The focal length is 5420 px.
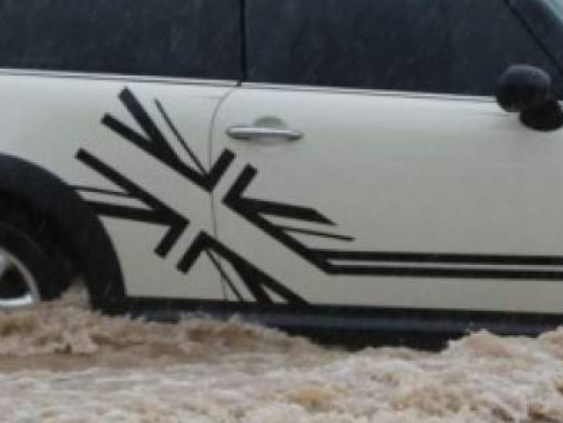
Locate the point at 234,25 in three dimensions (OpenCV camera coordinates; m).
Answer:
(-0.15, -0.61, 17.76)

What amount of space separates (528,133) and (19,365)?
1.80 meters

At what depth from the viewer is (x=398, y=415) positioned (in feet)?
52.5

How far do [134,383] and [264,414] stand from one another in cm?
116

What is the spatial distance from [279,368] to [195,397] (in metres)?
0.97

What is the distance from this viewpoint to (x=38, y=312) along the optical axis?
17733 mm

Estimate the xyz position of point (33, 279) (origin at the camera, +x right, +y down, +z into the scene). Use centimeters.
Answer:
(-81, 22, 1772)

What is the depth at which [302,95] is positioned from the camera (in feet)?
57.5

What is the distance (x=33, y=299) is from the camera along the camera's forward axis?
58.4 ft

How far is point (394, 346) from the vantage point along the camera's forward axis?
17677 mm

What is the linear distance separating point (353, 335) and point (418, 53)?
0.96 meters

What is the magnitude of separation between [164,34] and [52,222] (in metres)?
0.74

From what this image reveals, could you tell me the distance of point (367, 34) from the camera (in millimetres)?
17708

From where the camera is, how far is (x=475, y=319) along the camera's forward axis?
57.1 ft

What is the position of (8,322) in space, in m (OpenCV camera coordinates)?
(-0.89, 0.36, 17.72)

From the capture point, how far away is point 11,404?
16358 millimetres

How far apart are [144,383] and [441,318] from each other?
1.05 meters

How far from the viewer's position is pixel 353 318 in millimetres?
17465
